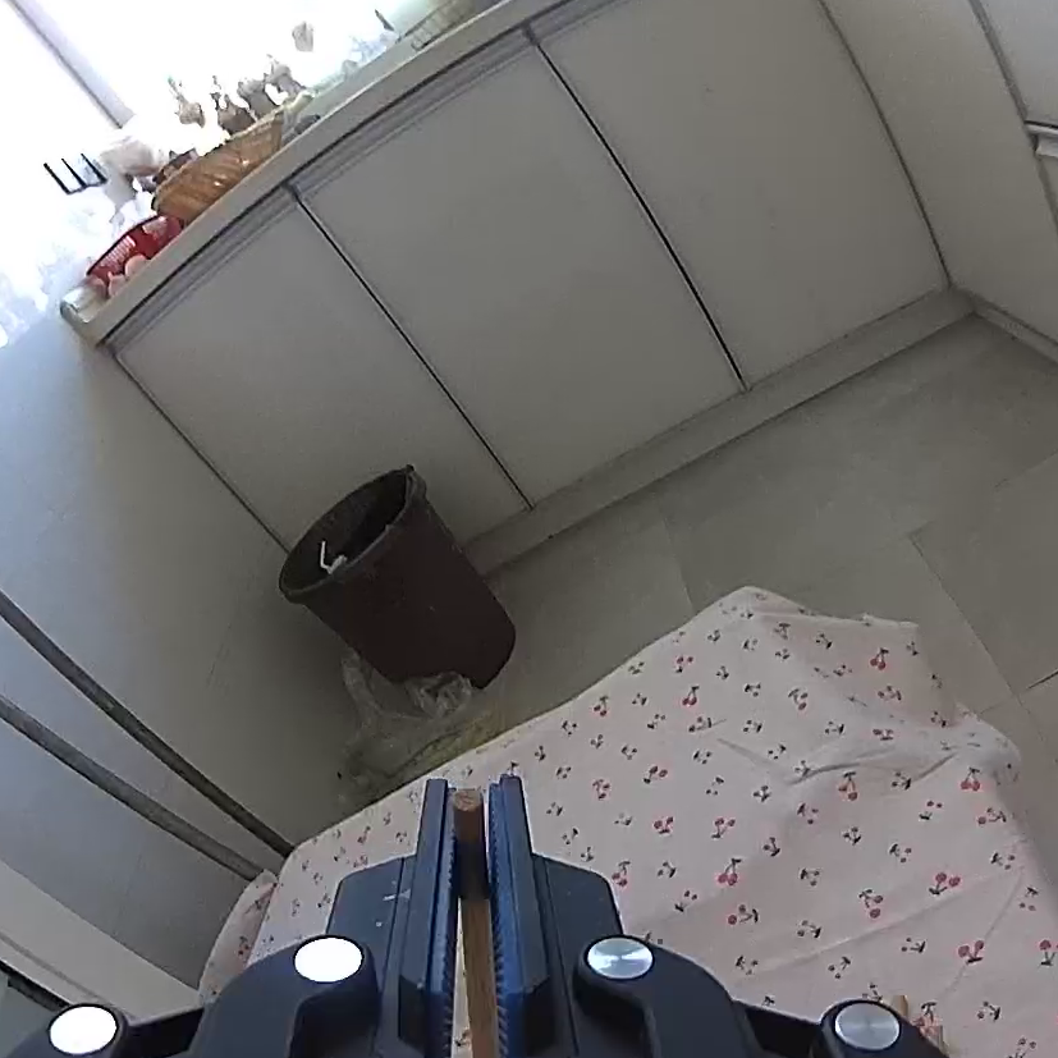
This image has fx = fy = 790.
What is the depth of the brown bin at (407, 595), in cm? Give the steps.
Real size ≈ 20.8 cm
Edge pixels: (340, 637), (466, 558)
Size in pixels = √((466 − 340)² + (637 − 558)²) = 149 px
Depth = focal length × real size / size in pixels = 790 × 20.8 / 149 = 110.3 cm
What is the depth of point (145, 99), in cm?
139.9
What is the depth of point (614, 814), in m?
0.508
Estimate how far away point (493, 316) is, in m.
1.090
